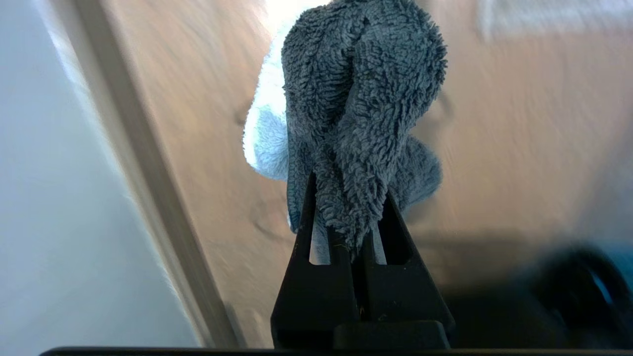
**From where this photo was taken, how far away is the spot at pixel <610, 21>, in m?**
0.328 m, roughly.

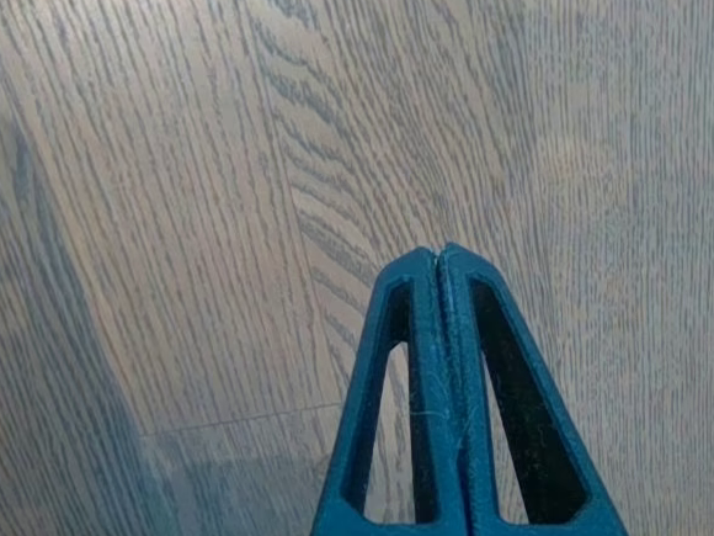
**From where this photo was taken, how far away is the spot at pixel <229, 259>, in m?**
0.427 m, roughly.

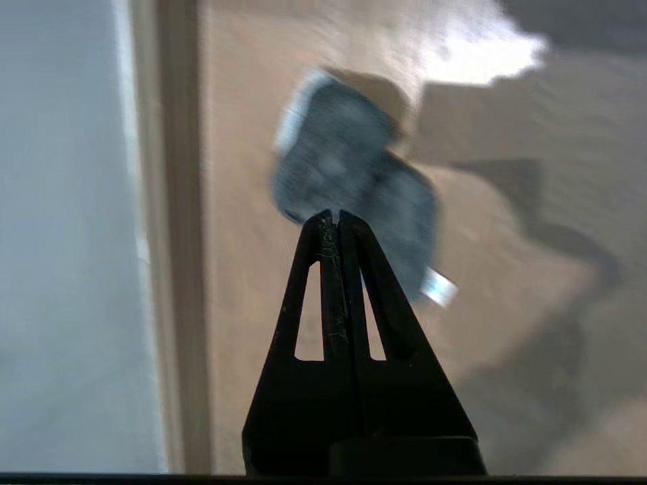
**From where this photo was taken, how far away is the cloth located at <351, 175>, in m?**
0.267 m, roughly.

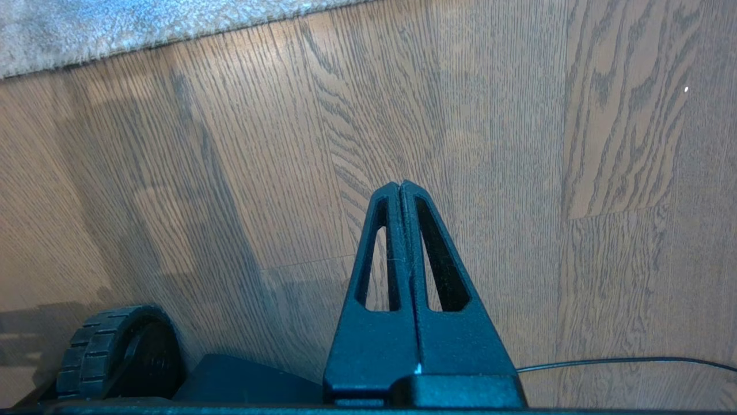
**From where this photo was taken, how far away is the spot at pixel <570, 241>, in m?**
0.450 m, roughly.

